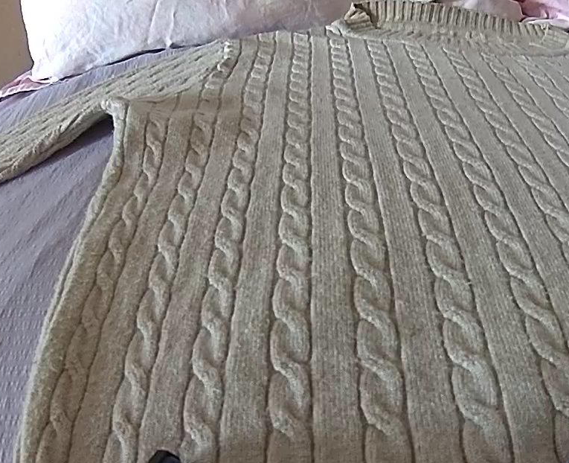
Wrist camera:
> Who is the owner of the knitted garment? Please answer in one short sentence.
The owner of the garment cannot be determined from the photo.
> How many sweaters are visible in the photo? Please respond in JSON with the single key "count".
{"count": 1}
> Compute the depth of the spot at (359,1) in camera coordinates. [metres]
about 0.377 meters
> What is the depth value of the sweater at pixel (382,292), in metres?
about 0.137 meters
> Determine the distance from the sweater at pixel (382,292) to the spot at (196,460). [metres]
about 0.073 meters
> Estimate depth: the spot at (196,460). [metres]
about 0.104 meters
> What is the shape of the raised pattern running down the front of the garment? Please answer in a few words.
Twisted, rope-like columns
